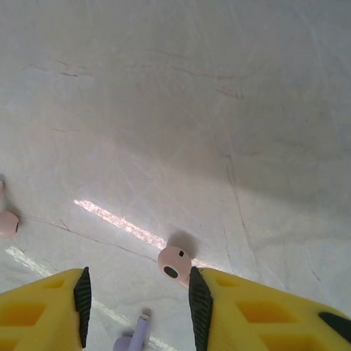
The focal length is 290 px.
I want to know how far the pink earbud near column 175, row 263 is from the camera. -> 128 millimetres.
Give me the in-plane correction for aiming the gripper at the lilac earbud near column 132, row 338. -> Left: 3 millimetres and down: 71 millimetres.
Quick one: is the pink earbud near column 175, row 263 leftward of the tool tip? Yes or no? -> No.
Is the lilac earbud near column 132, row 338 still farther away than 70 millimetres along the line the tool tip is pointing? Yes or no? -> No.
